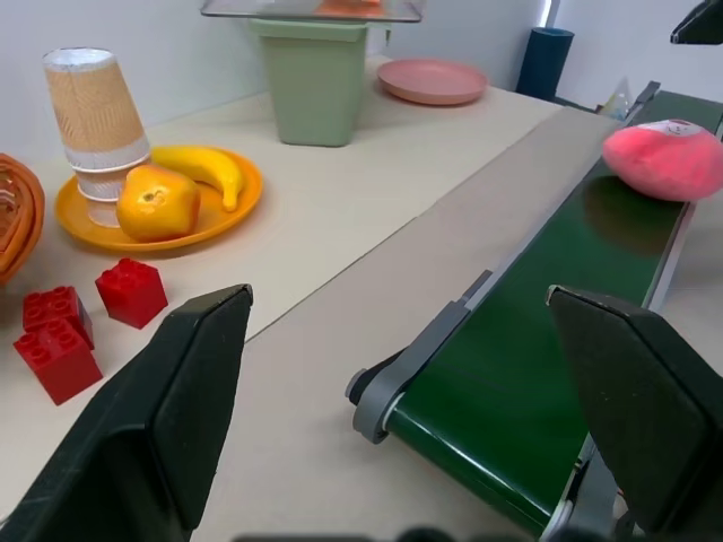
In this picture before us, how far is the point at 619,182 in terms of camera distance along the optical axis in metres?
0.40

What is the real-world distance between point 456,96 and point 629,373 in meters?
0.70

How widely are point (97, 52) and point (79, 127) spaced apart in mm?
63

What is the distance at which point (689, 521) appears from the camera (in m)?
0.06

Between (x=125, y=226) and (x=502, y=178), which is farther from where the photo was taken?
(x=502, y=178)

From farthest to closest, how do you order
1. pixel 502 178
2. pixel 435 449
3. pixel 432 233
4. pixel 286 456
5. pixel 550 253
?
1. pixel 502 178
2. pixel 432 233
3. pixel 550 253
4. pixel 286 456
5. pixel 435 449

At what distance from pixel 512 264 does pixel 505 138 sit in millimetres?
394

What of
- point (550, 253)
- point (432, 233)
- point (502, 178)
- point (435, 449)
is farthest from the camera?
point (502, 178)

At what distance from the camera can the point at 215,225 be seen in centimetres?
42.5

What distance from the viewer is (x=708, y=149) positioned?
13.62 inches

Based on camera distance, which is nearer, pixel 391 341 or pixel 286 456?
pixel 286 456

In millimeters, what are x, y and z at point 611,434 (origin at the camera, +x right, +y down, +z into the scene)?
(45, 29, 79)

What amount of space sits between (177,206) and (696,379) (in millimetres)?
370

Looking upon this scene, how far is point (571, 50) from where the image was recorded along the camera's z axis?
3.889ft

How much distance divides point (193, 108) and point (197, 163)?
22.8 cm

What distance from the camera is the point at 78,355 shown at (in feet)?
0.89

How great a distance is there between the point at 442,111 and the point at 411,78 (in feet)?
0.41

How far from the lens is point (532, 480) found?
18.8 cm

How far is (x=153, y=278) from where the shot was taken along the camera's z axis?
323 mm

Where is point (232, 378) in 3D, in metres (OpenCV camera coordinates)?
(-0.025, 0.021, 0.088)

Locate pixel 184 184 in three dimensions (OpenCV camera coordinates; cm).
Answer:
(-14.9, -7.6, 37.9)

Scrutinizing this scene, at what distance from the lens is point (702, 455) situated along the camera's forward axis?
0.06 m

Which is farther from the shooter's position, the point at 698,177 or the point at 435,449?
the point at 698,177
